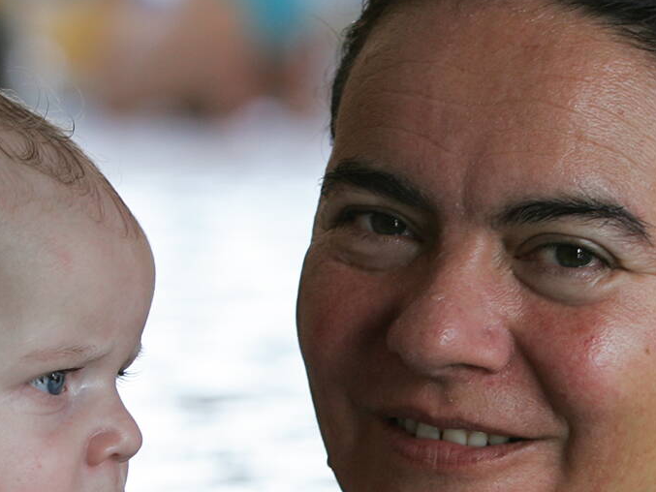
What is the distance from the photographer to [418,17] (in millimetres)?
2401

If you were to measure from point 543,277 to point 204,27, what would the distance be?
63.7ft

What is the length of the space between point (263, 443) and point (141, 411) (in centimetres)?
50

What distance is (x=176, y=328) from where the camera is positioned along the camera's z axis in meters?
7.07

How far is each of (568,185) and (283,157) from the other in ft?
46.1

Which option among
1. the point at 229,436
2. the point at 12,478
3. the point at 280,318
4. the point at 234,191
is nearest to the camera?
the point at 12,478

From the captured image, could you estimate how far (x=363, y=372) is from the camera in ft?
7.76

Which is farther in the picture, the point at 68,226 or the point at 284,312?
the point at 284,312

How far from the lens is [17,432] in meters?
2.18

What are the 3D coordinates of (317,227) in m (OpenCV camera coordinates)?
(-0.01, -0.02, 2.49)

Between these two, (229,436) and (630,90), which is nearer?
(630,90)

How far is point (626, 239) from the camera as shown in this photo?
2.22 m

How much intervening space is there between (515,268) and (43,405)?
0.55 meters

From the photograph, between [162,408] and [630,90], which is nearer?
[630,90]

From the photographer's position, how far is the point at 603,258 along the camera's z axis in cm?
223

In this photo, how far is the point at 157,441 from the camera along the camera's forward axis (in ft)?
16.8

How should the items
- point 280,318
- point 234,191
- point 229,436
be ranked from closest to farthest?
point 229,436 → point 280,318 → point 234,191

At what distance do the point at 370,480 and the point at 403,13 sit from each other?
22.1 inches

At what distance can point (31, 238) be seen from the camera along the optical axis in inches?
86.3

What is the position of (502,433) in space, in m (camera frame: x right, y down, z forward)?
(0.19, 0.21, 2.24)

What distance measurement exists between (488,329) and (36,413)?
1.65 ft

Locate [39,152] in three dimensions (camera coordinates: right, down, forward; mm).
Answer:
(-326, -105, 2276)

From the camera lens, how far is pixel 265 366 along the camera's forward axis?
6.34 m
